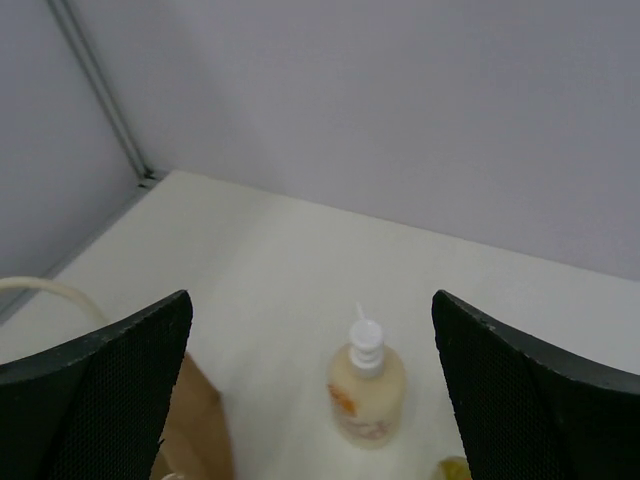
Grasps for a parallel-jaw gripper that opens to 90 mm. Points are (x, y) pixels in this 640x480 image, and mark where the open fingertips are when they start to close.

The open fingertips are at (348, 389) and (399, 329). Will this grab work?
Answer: Yes

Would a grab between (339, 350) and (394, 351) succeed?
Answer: Yes

